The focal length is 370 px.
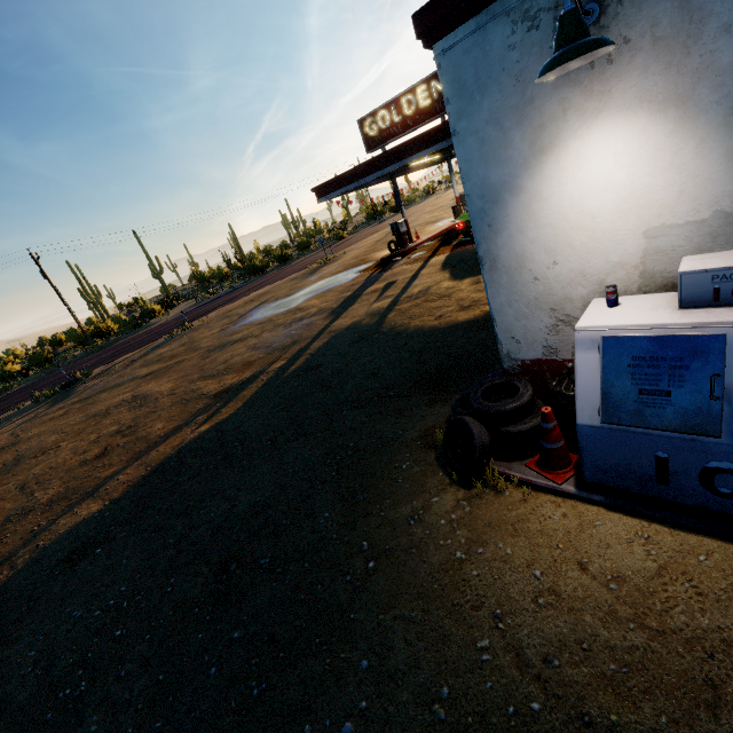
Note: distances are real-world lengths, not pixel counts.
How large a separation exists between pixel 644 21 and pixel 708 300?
6.30 ft

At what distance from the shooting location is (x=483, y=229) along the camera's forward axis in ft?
12.5

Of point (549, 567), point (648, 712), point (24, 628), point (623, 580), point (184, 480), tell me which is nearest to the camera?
point (648, 712)

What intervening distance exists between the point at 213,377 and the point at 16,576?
6691 mm

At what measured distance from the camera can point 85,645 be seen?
13.5ft

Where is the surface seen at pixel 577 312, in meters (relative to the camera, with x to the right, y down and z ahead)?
(2.08, -0.54, 3.61)

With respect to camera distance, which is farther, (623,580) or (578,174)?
(578,174)

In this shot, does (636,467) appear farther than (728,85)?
Yes

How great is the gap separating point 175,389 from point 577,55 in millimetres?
12568

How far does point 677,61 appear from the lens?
242cm

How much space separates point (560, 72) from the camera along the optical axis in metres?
2.56

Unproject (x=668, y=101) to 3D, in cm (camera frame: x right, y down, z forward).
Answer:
(209, -183, 254)

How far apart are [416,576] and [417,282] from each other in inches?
444

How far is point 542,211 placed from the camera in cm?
337

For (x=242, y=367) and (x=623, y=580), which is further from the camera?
(x=242, y=367)

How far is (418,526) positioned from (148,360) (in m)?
18.0

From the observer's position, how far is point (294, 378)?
9273 mm

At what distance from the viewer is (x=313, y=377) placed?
8.88m

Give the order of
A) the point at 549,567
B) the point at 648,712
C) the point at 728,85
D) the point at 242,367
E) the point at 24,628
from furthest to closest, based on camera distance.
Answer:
1. the point at 242,367
2. the point at 24,628
3. the point at 549,567
4. the point at 728,85
5. the point at 648,712

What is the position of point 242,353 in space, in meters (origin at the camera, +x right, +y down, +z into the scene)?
(-4.45, -0.47, 13.12)

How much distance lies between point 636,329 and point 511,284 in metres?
1.38

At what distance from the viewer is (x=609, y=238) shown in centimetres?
314

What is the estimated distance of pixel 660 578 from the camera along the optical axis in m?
2.69
